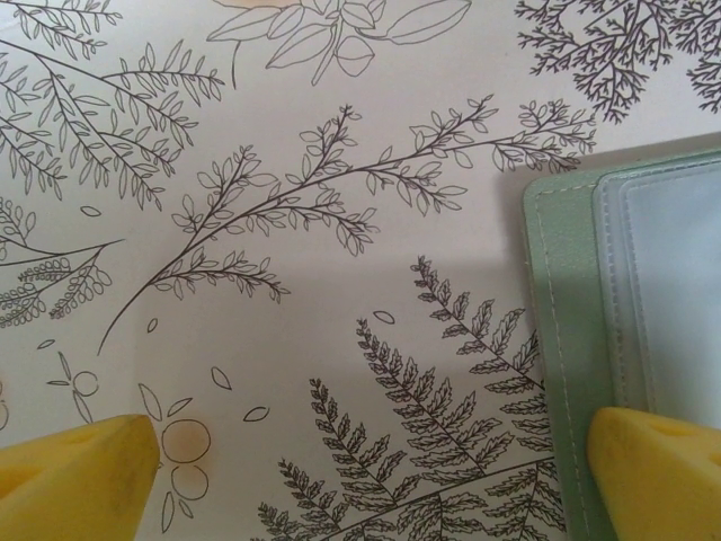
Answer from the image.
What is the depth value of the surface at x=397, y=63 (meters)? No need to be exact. 0.10 m
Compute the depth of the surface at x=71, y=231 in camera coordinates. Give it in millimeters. 113 mm
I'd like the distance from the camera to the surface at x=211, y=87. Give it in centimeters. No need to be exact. 11 cm
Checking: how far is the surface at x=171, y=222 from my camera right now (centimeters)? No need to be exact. 11 cm
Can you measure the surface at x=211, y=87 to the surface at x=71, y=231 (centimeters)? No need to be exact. 5 cm
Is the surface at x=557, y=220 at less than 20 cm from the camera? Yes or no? yes
